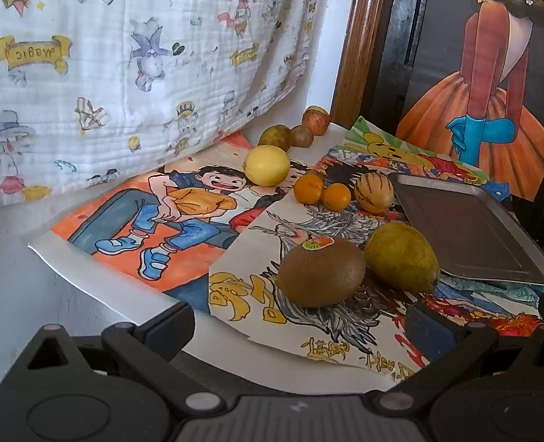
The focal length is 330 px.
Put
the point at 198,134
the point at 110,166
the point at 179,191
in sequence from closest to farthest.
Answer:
the point at 110,166
the point at 179,191
the point at 198,134

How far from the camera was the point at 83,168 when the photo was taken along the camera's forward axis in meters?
0.263

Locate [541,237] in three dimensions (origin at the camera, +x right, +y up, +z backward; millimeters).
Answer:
(1036, -61, -964)

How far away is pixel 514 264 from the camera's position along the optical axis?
13.00 inches

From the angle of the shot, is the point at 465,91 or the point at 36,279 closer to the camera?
the point at 36,279

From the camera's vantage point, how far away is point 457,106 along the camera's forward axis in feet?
2.907

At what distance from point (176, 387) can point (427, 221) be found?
0.420m

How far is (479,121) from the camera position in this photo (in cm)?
88.2

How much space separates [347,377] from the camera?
0.181 meters

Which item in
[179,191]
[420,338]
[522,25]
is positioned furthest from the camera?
[522,25]

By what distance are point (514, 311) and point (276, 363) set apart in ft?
0.799

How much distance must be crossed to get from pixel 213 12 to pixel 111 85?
15.7 cm

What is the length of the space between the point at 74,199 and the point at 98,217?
3.5 centimetres

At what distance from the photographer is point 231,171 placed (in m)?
0.456

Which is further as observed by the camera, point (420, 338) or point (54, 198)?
point (54, 198)

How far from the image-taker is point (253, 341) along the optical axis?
20.1 centimetres

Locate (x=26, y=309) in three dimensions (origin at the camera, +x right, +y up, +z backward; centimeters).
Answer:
(-18.0, -6.2, -18.4)

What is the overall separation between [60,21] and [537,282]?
0.526m

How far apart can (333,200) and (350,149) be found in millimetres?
334

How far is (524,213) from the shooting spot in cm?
95.7

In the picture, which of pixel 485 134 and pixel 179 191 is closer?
pixel 179 191

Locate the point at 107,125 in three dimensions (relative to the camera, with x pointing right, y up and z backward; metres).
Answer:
(-0.150, 0.085, -0.263)

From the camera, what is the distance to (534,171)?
34.77 inches
